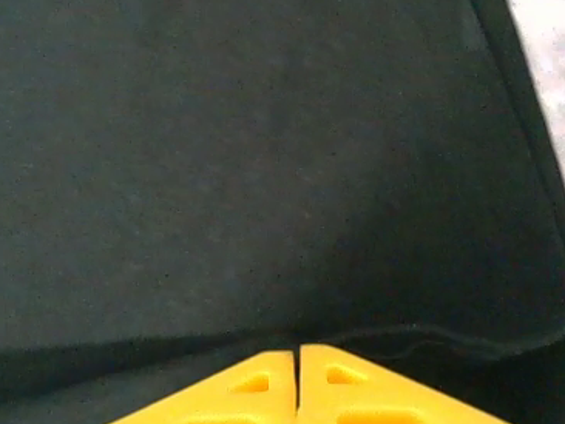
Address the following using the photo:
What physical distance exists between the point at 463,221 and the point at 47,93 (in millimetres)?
161

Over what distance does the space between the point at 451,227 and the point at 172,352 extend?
11.4cm

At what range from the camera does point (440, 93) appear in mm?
158

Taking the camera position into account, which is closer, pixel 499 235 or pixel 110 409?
pixel 499 235

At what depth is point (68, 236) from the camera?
0.781 ft

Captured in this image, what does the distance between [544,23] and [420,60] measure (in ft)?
0.104

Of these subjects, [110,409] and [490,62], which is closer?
[490,62]

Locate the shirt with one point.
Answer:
(102, 59)

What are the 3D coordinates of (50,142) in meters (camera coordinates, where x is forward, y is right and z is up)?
(0.233, -0.090, 0.027)

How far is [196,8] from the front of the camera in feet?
0.620

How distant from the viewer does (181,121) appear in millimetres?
201

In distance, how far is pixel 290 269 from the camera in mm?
192

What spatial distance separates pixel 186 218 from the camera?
0.208 m

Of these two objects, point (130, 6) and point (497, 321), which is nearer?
point (497, 321)

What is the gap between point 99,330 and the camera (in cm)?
23.9

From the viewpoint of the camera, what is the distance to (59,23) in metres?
0.218

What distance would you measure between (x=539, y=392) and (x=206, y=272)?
10.8cm

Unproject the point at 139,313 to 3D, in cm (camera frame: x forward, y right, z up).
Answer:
(22.7, -5.3, -3.7)
